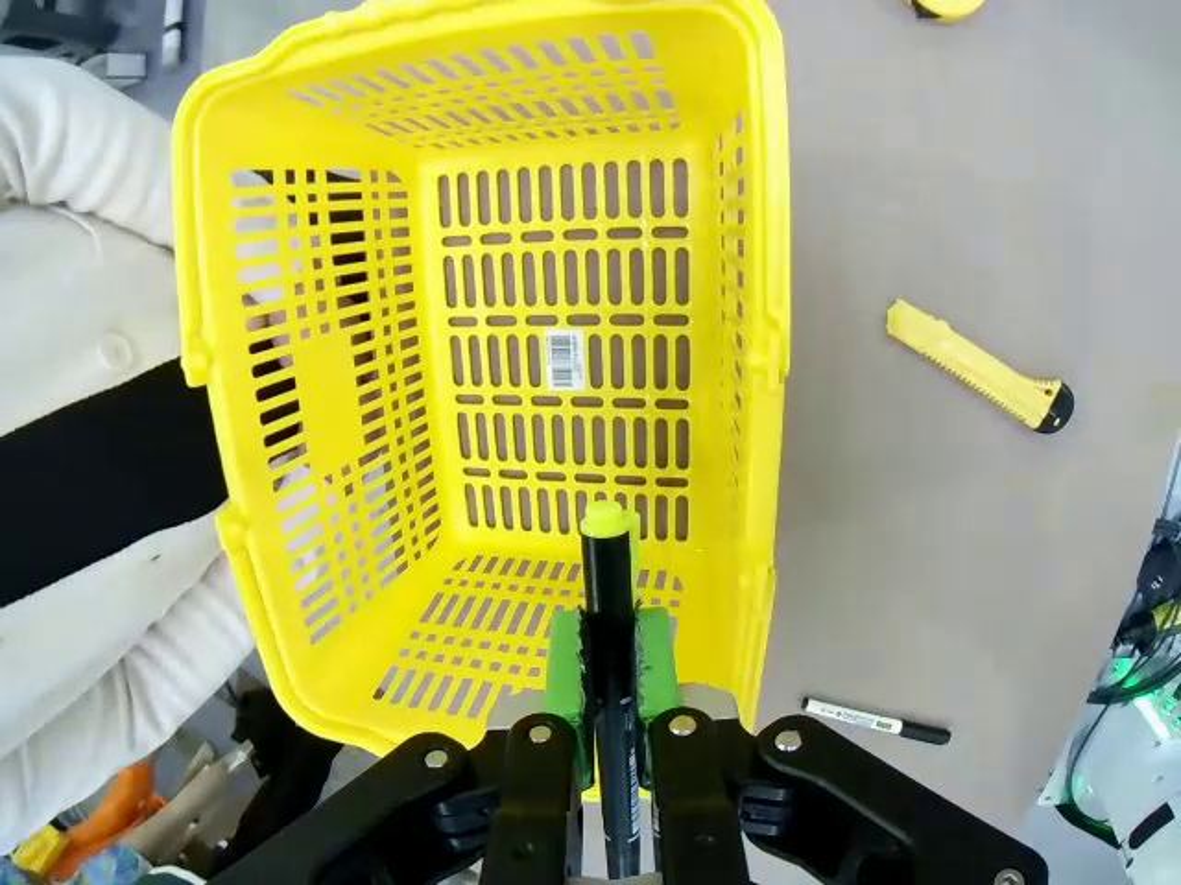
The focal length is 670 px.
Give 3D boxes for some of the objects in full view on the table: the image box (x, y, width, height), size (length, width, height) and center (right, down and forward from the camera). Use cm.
yellow utility knife: [888, 299, 186, 134]; [14.4, 3.3, 1.6]; [24.4, -4.6, 36.5] cm

